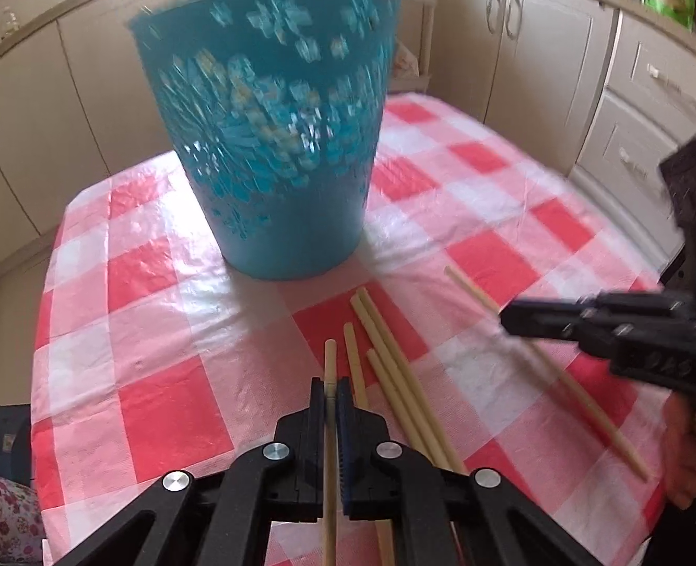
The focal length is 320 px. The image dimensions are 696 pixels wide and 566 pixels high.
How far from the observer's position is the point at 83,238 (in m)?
0.213

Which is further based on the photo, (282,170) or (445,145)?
(445,145)

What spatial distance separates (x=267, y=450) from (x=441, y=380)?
0.347 ft

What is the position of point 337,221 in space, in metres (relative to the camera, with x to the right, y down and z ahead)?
(-0.006, -0.033, 0.171)

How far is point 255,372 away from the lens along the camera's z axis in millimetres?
154

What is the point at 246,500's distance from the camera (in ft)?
0.184

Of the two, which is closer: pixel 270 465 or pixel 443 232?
pixel 270 465

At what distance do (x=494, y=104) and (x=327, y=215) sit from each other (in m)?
0.922

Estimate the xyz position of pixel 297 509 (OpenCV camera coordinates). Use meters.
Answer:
(-0.011, 0.054, 0.062)

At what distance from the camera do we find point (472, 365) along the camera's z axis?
6.33 inches

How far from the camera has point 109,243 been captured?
0.688ft

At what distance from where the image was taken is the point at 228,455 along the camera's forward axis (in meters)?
0.125

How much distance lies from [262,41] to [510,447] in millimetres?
199

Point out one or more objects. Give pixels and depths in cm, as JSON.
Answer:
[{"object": "red-and-white checked tablecloth", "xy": [160, 332], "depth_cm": 16.4}, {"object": "teal cut-out basket", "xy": [270, 139], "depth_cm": 11.4}]

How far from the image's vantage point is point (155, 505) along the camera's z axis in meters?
0.050

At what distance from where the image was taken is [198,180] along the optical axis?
0.141m

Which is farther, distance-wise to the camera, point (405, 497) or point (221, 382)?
point (221, 382)
